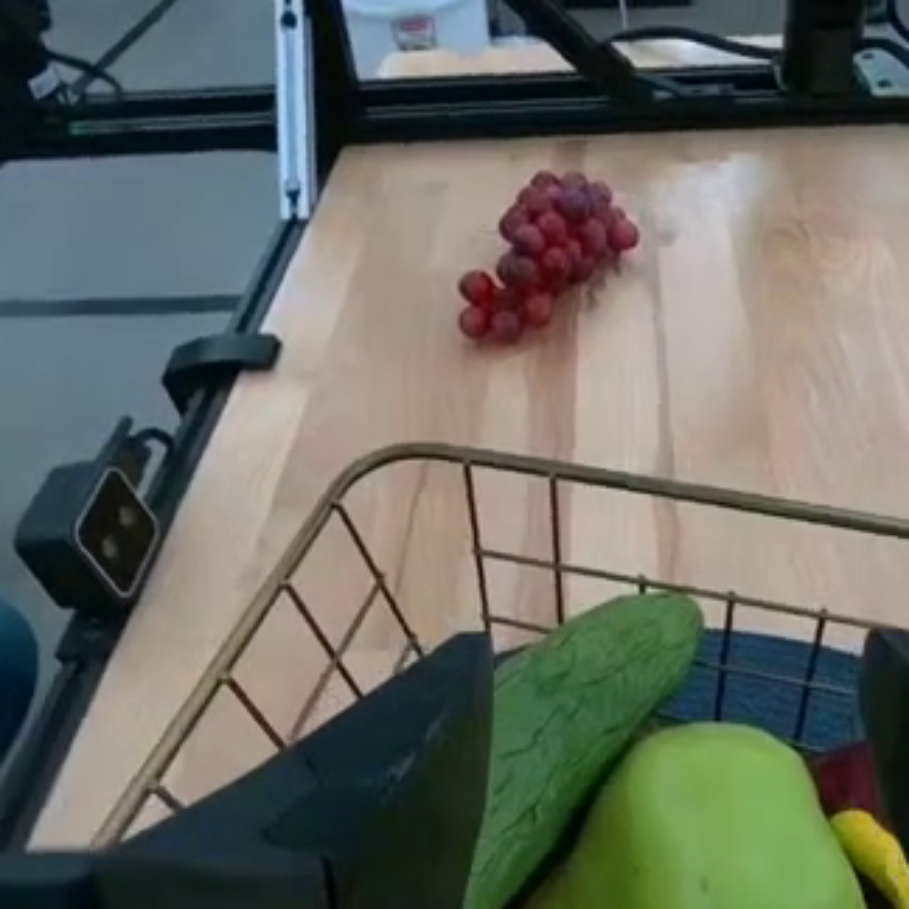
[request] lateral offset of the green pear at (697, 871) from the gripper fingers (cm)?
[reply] 1.1 cm to the right
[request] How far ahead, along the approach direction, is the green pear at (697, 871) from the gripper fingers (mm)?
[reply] 47 mm
